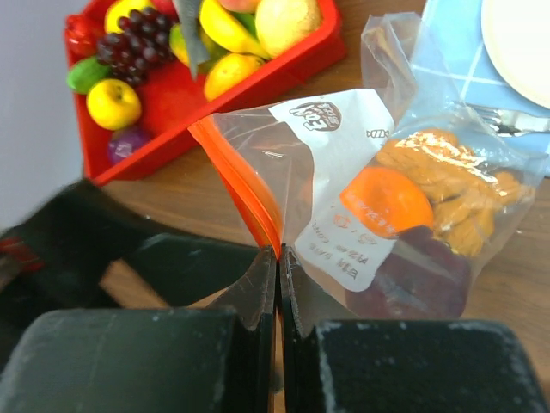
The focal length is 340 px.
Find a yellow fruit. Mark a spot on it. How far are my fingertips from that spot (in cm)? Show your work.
Where the fingertips would meet: pixel (278, 252), depth ≈ 14.9 cm
Yellow fruit: pixel (234, 68), depth ≈ 39.3 cm
Forward = object depth − fingertip depth = 39.3 − 14.9 = 24.4 cm
Right of the fingertips ≈ -5.4 cm
Down from the fingertips ≈ -18.5 cm
Distance = √(forward² + right² + down²) = √(24.4² + (-5.4)² + (-18.5)²) = 31.1 cm
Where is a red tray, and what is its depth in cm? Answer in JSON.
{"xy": [174, 102], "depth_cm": 52.7}
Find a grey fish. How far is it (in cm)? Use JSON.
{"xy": [187, 15], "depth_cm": 40.4}
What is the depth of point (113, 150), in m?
0.51
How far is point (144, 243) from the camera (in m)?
0.20
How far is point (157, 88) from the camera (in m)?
0.55
